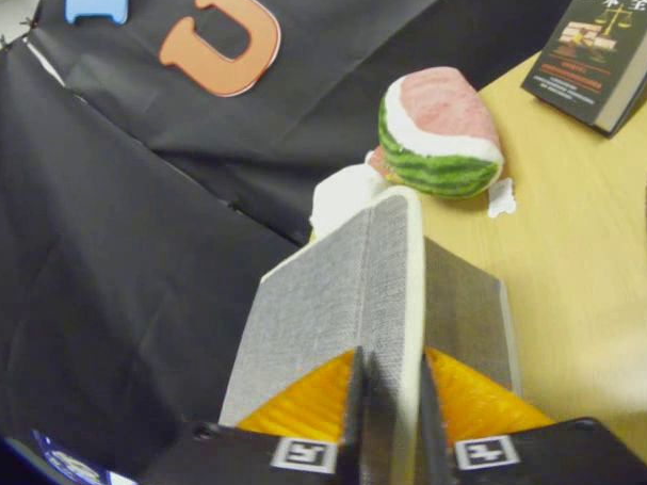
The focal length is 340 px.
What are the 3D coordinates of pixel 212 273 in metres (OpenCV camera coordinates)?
(-0.318, 0.107, 0.943)

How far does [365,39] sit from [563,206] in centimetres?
55.2

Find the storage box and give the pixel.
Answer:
(466, 318)

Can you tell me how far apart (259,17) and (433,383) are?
31.39 inches

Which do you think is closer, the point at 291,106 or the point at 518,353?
the point at 518,353

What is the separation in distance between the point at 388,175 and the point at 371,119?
0.980ft

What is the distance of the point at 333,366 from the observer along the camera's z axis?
0.454 ft

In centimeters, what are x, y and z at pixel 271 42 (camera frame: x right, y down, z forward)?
(-14.3, -49.3, 63.3)

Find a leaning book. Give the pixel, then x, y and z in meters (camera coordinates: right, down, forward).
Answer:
(608, 47), at (0.300, -0.239, 0.214)

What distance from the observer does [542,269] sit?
0.884 ft

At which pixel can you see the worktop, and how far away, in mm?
(580, 256), 238 mm

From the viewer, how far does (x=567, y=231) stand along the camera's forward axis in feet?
0.861

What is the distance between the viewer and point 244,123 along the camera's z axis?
2.694ft

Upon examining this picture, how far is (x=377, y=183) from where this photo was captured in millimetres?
483

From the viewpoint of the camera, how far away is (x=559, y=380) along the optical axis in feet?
0.628

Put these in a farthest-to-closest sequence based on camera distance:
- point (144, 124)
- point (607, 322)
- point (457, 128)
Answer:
point (144, 124), point (457, 128), point (607, 322)

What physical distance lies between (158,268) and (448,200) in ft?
2.530

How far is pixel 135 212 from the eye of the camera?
2.841 ft

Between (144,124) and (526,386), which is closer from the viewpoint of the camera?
(526,386)

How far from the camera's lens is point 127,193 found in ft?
2.828

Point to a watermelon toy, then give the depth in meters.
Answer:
(438, 133), 0.344 meters
